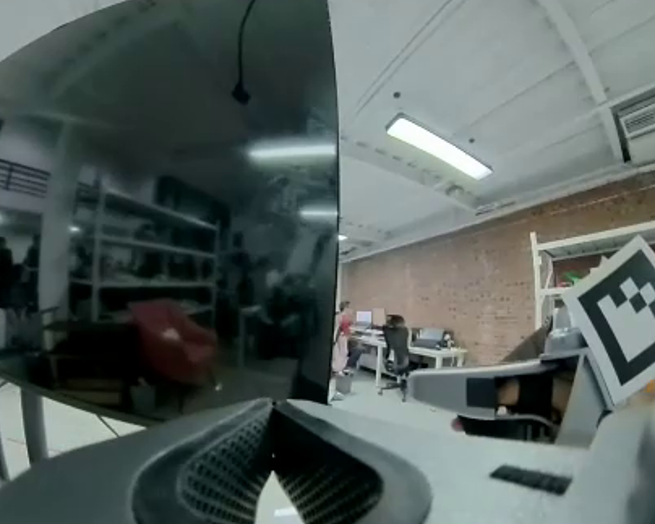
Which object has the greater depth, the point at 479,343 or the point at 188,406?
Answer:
point at 479,343
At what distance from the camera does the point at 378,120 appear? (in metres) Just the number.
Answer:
2.155
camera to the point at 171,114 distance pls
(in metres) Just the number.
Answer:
0.225
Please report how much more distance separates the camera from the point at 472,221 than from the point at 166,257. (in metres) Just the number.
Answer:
3.246
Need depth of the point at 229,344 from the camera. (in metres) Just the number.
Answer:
0.203
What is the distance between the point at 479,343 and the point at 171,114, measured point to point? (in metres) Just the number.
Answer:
3.916
